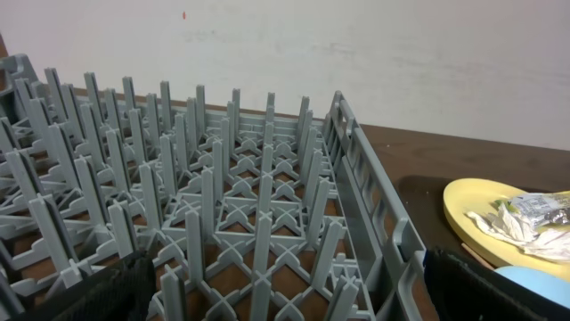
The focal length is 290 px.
Find: distance between gripper tips and the plate at 469,193. Use inches.
Answer:
That's about 16.9 in.
Which way, and how far, should the hand shift sideways to be centered on the blue bowl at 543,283 (inches)?
Answer:
It's 9.2 in to the right.
If we only count the gripper's forward direction, how far is the blue bowl from the fingertips (inches)?
Answer:
It's 4.5 in.
Along the tool's up/down axis, how far is the blue bowl from the gripper's pointing line (inches)?
Answer:
Shift 5.6 in down to line up.
